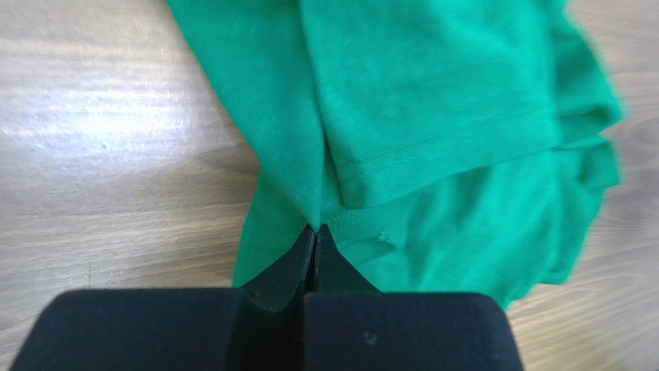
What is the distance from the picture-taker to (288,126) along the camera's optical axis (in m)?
0.17

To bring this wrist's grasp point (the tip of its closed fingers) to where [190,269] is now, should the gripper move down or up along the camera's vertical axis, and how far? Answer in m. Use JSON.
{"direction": "down", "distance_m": 0.022}

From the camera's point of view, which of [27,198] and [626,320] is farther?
[626,320]

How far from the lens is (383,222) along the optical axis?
199 mm

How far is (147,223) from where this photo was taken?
0.536 ft

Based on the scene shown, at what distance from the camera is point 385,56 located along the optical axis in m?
0.18

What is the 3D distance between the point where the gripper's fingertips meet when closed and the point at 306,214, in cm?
1.3

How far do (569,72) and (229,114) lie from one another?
224mm

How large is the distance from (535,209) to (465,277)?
0.234ft

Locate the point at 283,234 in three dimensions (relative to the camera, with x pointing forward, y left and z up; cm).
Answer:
(17.1, 2.4, -2.2)

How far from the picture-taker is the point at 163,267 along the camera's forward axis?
16.8cm

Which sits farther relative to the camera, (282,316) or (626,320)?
(626,320)

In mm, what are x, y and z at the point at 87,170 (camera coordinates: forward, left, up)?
(152, 112, 9)

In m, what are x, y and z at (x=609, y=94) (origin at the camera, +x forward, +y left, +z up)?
(0.222, -0.186, 0.064)

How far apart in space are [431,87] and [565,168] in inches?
5.65

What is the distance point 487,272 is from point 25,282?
259 millimetres

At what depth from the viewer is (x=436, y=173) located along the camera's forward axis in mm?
191

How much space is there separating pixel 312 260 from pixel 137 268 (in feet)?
0.36

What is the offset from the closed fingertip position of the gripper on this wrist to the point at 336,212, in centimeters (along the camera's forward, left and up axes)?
(4.0, -0.9, 0.6)

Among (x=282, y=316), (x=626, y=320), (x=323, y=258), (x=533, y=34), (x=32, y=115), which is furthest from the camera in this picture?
(x=626, y=320)

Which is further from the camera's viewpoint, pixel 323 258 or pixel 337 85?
pixel 337 85

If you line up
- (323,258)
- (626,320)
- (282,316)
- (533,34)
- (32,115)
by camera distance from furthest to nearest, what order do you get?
(626,320) → (533,34) → (32,115) → (323,258) → (282,316)

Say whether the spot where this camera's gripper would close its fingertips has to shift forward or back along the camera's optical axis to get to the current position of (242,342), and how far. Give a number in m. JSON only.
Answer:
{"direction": "back", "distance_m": 0.110}

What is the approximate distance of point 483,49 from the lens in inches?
7.38

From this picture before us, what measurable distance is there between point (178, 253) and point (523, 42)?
0.23m

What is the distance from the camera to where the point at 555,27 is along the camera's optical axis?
0.22 meters

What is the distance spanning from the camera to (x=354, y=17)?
0.579 ft
